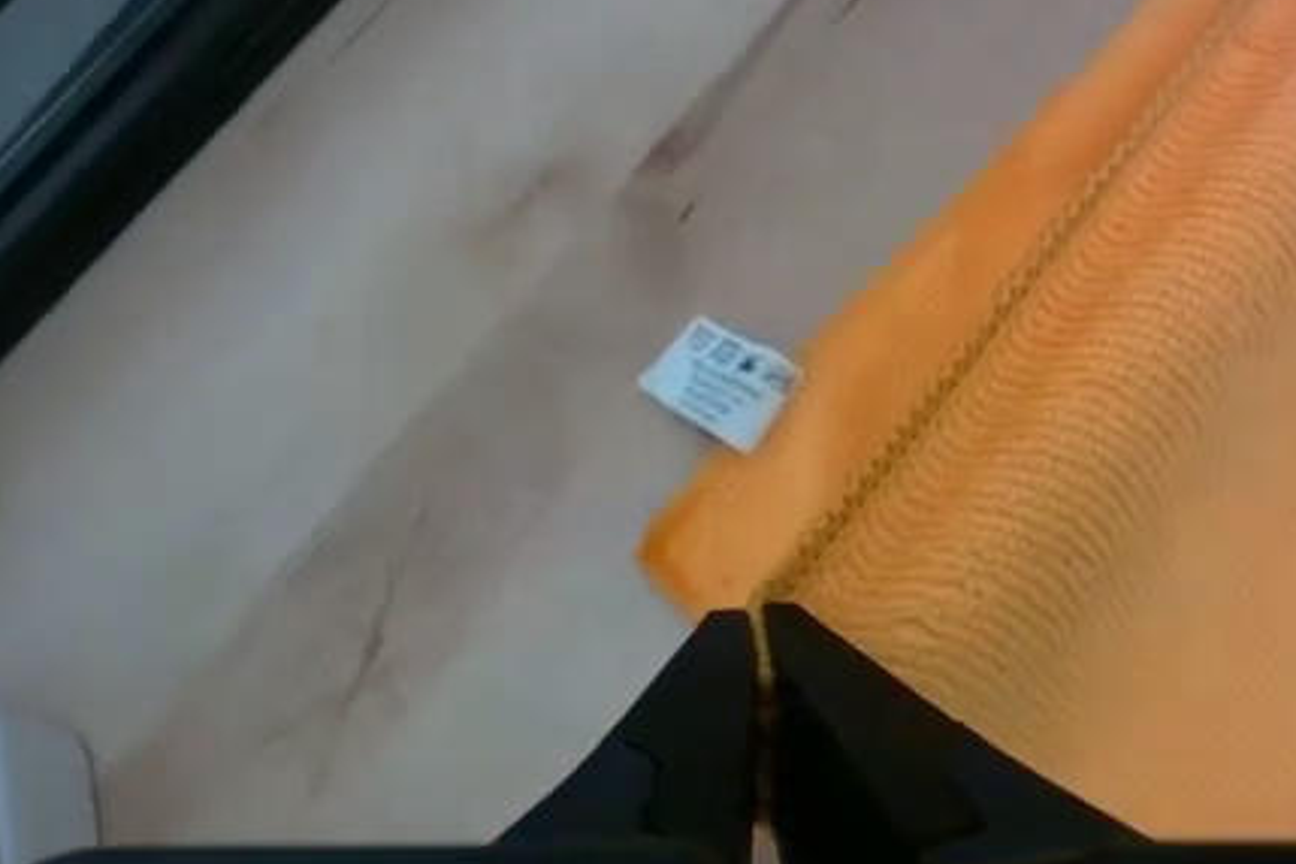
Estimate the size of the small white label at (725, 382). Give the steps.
Real size ≈ 2.7 cm
Endpoints: (666, 347), (775, 412)
Size in pixels = √((775 - 666)² + (412 - 347)²) = 127 px
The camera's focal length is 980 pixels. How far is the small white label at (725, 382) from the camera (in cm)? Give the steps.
Depth = focal length · real size / size in pixels = 980 · 2.7 / 127 = 20.8 cm
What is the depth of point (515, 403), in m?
0.209
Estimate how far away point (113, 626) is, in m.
0.212
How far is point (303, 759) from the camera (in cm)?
19.7
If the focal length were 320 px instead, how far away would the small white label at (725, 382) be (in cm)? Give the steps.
Depth = focal length · real size / size in pixels = 320 · 2.7 / 127 = 6.8 cm
